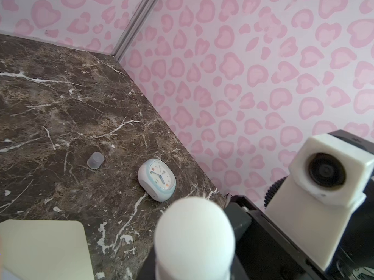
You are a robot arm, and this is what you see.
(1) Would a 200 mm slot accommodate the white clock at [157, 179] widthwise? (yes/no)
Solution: Yes
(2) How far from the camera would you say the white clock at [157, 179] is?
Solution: Around 451 mm
